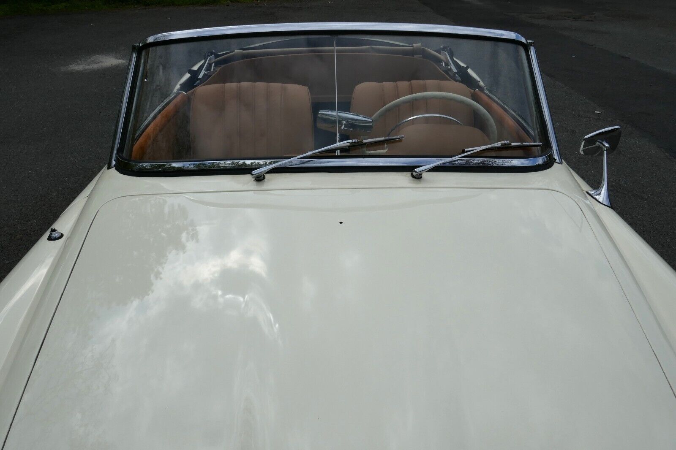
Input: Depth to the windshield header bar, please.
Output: About 2.31 meters.
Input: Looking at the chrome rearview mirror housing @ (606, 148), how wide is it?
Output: Something like 0.10 meters.
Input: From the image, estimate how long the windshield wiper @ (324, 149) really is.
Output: Maybe 0.43 meters.
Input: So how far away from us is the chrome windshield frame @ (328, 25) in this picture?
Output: It's about 2.32 meters away.
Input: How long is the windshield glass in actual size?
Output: Roughly 1.21 meters at its longest.
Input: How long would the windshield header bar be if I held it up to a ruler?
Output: Around 1.15 meters, longest side.
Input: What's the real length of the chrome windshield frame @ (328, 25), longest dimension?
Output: That's around 1.25 meters.
